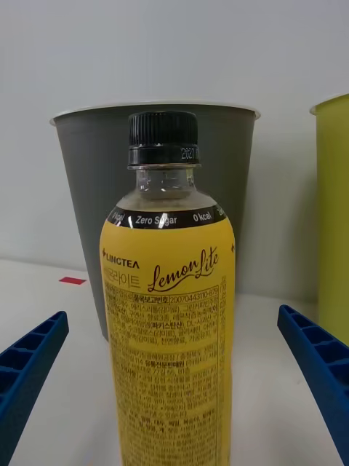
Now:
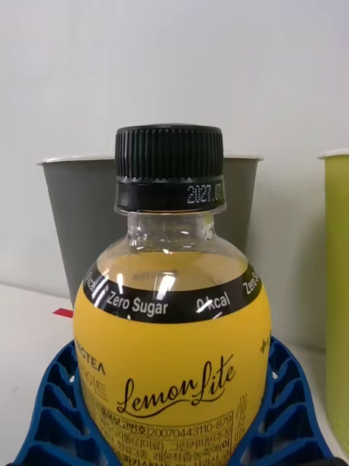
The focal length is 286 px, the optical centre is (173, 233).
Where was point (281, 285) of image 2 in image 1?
[277, 242]
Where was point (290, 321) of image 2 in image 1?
[286, 276]
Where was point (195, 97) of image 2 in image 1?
[193, 63]
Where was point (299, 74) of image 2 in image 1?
[293, 36]
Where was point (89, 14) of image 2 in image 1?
out of view
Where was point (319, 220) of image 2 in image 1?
[312, 178]
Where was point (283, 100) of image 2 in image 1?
[277, 62]
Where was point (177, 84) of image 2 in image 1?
[175, 50]
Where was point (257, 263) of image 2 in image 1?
[254, 222]
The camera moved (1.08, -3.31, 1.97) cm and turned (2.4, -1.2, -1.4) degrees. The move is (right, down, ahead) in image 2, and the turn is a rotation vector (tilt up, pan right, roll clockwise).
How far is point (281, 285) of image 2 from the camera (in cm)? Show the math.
Match in image 1: (277, 242)
Lens distortion: small
Corrected for the turn = (277, 242) rotated by (-2.4, 1.2, 1.4) degrees = (284, 257)
Shift in y = 257 − 285 = -28 px
Pixels from centre = 257 − 233 = 24 px
Depth = (focal length × move down − pixels from centre × move ahead) ÷ shift = (286 × (-3.31) − 24 × 1.97) ÷ (-28) = (-946.66 − 47.28) ÷ (-28) = -993.94 ÷ (-28) = 35.5 cm
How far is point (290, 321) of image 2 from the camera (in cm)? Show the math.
Match in image 1: (286, 276)
Lens distortion: small
Corrected for the turn = (286, 276) rotated by (-2.4, 1.2, 1.4) degrees = (293, 292)
Shift in y = 292 − 321 = -29 px
Pixels from centre = 292 − 233 = 59 px
Depth = (focal length × move down − pixels from centre × move ahead) ÷ shift = (286 × (-3.31) − 59 × 1.97) ÷ (-29) = (-946.66 − 116.23) ÷ (-29) = -1062.89 ÷ (-29) = 36.7 cm
